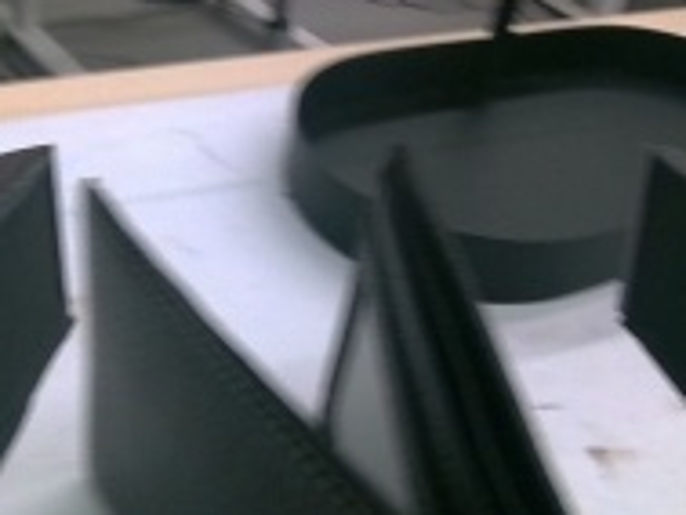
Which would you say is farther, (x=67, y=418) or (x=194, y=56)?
(x=194, y=56)

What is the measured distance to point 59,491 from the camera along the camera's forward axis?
212 mm

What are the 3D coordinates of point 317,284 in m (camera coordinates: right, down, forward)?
(-0.010, 0.010, 0.294)

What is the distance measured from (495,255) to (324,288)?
0.06m

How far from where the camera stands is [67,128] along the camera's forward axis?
13.82 inches

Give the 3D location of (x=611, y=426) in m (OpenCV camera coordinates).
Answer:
(0.084, 0.053, 0.263)

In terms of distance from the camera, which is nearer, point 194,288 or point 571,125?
point 194,288

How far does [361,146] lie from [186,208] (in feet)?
0.32

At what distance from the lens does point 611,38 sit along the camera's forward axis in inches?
18.38

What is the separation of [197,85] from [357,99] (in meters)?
0.09

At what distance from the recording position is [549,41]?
17.76 inches

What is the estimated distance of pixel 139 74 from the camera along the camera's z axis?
41.8cm

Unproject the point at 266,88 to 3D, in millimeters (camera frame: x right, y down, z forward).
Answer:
(-41, -90, 412)

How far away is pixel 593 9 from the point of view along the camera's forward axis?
2.40 metres

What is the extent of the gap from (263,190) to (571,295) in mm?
131

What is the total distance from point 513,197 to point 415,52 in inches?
3.83

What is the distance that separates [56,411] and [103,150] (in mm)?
146

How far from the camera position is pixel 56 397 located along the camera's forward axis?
0.23m

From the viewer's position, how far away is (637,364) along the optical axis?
0.946 ft

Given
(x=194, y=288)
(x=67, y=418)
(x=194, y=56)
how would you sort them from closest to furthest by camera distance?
1. (x=67, y=418)
2. (x=194, y=288)
3. (x=194, y=56)

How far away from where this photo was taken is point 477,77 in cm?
43.1

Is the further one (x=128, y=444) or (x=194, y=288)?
(x=194, y=288)

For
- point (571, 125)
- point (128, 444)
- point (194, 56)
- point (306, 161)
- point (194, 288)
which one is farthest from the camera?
point (194, 56)
